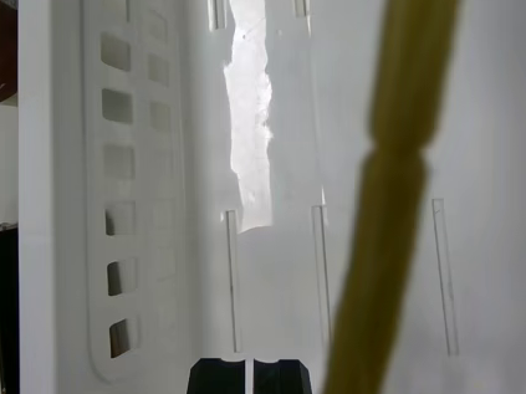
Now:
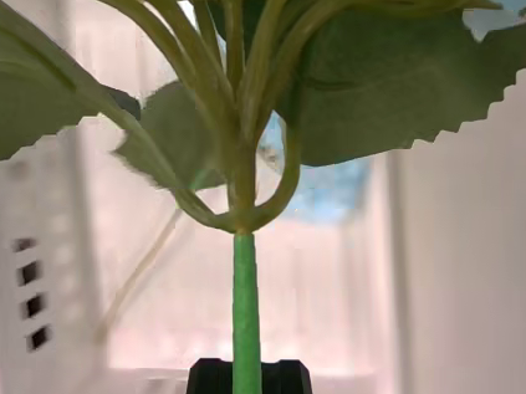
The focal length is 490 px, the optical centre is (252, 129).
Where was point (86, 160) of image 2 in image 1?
[189, 86]
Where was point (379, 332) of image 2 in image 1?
out of view
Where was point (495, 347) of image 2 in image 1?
out of view
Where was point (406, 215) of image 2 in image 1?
out of view
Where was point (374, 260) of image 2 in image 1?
out of view
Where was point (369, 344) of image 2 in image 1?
out of view
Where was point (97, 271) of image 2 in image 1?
[195, 253]
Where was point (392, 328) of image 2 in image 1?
out of view
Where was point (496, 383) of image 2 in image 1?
out of view
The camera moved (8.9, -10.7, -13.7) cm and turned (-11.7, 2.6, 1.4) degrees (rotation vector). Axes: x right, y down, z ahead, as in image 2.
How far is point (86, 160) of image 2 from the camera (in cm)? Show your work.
Match in image 1: (189, 86)
Lens distortion: small
Without the rotation = (189, 86) rotated by (11.7, -2.6, -1.4) degrees = (161, -17)
Parallax in y = -17 - 160 = -177 px
Pixels from centre = -17 - 129 = -146 px
Depth = (focal length * move down - pixels from centre * move ahead) / parallax = (490 * (-10.7) - (-146) * (-13.7)) / (-177) = (-5243 - 2000.2) / (-177) = -7243.2 / (-177) = 40.9 cm
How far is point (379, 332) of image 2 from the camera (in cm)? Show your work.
Match in image 1: out of view, so can't triangulate
Depth: about 36.8 cm
